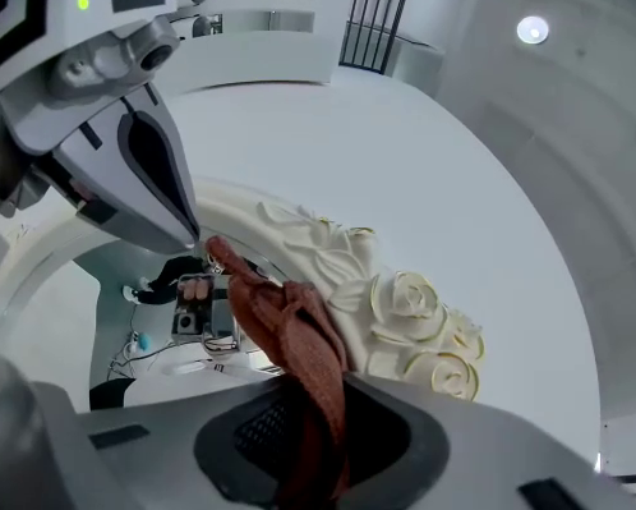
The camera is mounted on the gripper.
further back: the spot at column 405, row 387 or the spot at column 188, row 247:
The spot at column 188, row 247
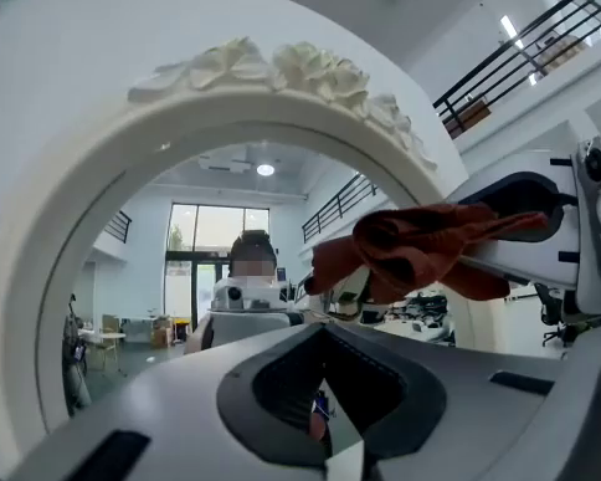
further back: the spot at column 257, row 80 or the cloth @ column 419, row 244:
The spot at column 257, row 80
